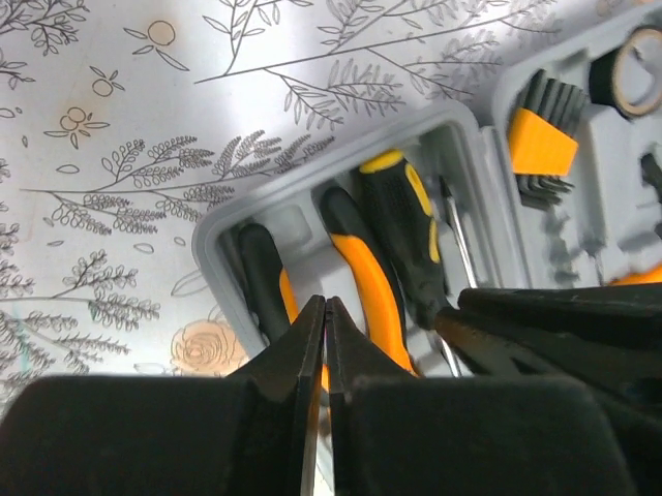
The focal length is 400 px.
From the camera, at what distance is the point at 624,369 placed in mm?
87

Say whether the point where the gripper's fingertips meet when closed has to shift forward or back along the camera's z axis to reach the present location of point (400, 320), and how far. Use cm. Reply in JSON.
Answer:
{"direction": "forward", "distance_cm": 2.3}

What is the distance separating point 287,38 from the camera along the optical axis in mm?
150

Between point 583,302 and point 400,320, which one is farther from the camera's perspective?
point 400,320

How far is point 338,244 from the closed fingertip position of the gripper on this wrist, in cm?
2.5

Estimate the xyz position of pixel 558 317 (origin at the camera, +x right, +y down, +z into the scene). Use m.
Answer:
(0.067, 0.019, 0.118)

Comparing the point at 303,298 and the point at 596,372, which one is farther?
the point at 303,298

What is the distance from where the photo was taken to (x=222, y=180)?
0.512 ft

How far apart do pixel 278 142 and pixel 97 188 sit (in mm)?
68

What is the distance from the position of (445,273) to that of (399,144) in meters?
0.061

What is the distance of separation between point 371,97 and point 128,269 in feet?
0.390

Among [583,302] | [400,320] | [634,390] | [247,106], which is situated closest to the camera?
[634,390]

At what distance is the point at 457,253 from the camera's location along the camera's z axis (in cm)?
18.0

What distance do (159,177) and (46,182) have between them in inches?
1.45

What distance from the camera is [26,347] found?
0.487ft

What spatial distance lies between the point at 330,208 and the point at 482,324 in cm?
6.8

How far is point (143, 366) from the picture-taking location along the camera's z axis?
6.48 inches

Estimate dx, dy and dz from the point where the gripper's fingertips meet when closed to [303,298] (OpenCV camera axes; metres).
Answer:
(-0.008, -0.001, 0.009)

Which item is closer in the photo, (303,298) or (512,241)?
(303,298)

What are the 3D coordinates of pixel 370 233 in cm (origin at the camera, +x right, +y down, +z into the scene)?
(1.5, -0.8, 15.8)

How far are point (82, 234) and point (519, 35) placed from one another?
203mm

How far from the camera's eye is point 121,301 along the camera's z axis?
0.155 meters

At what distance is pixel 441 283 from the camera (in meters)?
0.175

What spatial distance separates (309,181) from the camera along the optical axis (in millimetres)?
145

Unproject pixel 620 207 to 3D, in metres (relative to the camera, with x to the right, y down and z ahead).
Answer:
(0.150, -0.024, 0.208)

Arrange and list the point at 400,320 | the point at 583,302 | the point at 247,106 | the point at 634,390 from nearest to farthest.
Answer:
the point at 634,390
the point at 583,302
the point at 247,106
the point at 400,320

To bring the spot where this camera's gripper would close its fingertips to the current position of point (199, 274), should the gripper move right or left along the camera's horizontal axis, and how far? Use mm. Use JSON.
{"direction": "left", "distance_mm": 50}
